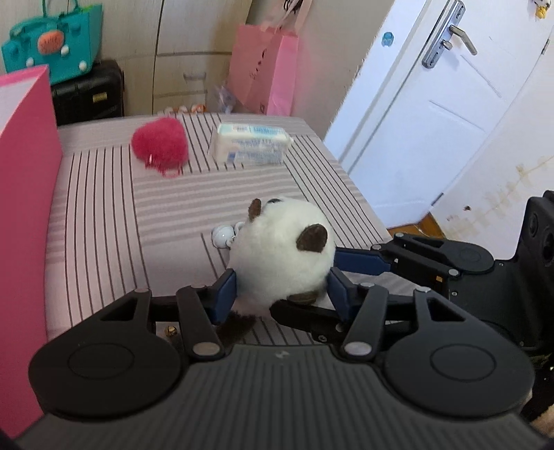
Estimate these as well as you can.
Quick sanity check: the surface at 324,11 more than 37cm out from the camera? yes
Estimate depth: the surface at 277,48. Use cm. 56.5cm
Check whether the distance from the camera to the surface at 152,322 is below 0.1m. yes
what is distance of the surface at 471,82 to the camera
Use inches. 23.0in
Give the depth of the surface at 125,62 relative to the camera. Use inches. 27.8in
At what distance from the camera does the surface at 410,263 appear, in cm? 16.1cm
